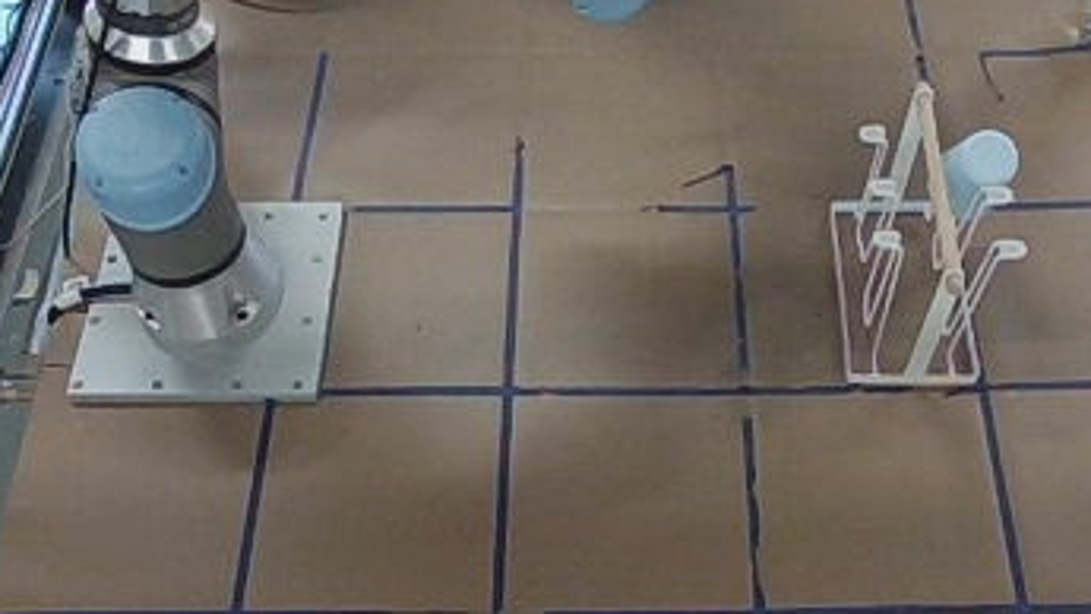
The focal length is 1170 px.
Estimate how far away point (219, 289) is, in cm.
114.8
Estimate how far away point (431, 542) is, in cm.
109.7
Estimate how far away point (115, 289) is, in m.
1.220
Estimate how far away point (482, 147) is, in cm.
134.6
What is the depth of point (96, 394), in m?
1.178
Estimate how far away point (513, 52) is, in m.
1.422
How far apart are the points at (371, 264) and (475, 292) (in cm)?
12.2
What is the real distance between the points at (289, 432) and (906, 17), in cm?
90.4
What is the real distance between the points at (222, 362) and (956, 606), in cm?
75.5
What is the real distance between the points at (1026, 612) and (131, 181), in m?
0.882
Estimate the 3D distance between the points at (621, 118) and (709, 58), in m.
0.146
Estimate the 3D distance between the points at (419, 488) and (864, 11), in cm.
83.4
